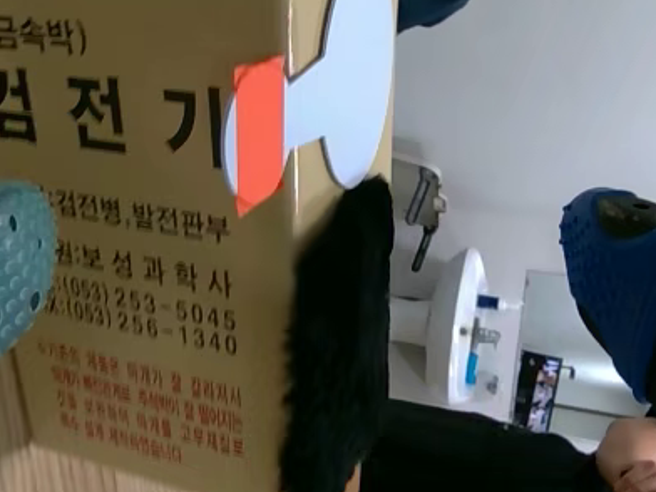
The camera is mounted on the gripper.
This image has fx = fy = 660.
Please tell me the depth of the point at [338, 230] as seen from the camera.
188 mm

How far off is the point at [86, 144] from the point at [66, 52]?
24 mm

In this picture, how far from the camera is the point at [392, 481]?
925 mm

